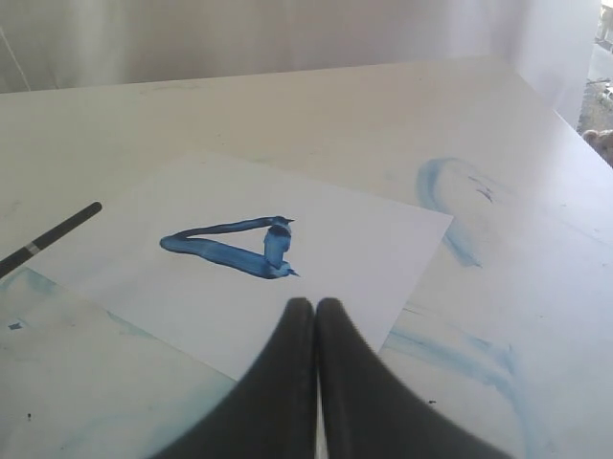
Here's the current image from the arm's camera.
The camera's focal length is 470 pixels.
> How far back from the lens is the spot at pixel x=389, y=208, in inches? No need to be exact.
16 inches
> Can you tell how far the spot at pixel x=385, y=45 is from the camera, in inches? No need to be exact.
30 inches
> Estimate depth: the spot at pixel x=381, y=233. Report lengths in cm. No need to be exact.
39 centimeters
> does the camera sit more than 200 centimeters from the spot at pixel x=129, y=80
no
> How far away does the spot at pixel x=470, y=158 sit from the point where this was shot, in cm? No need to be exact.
47 centimeters
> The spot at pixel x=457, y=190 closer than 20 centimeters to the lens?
no
